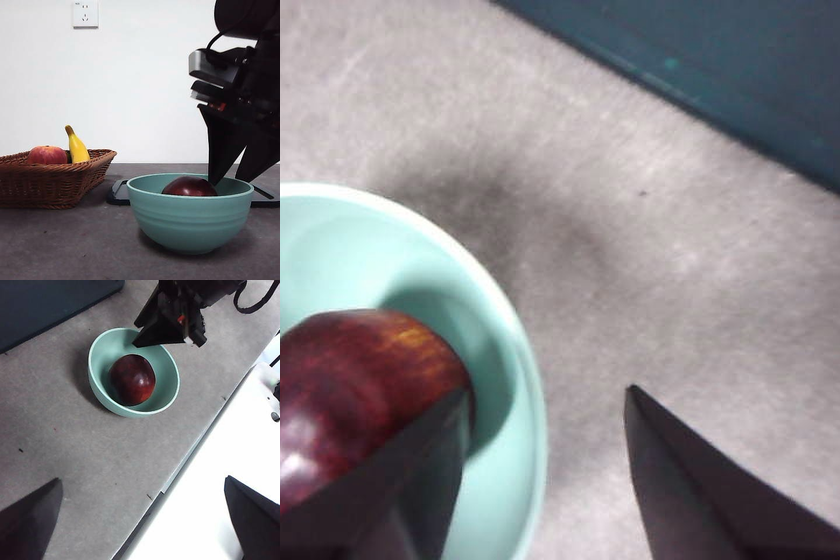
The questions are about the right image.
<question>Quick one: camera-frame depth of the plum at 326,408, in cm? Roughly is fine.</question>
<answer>approximately 11 centimetres</answer>
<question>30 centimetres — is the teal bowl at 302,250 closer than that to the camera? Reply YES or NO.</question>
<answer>YES</answer>
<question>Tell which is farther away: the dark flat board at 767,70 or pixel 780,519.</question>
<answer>the dark flat board at 767,70</answer>
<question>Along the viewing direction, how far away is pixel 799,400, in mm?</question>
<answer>approximately 160 millimetres</answer>
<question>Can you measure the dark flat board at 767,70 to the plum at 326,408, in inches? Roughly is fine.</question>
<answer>approximately 6 inches</answer>
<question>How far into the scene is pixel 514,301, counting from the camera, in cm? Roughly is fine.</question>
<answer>approximately 17 centimetres</answer>
